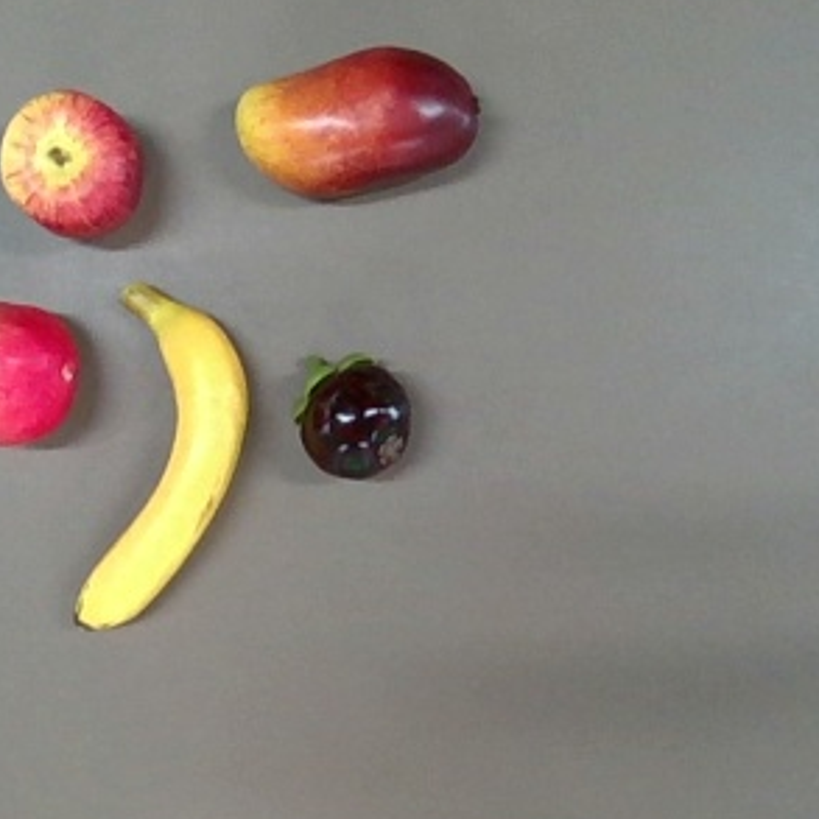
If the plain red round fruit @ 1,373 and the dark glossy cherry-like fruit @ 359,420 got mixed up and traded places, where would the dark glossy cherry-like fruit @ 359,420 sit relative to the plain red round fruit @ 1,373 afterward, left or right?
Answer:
left
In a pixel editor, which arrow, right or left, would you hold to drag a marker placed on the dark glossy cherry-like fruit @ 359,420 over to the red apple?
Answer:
left
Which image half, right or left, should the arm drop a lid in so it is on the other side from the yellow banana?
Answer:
right
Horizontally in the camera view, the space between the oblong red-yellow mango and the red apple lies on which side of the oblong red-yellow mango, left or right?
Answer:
left
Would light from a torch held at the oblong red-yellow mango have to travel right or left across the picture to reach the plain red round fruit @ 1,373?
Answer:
left
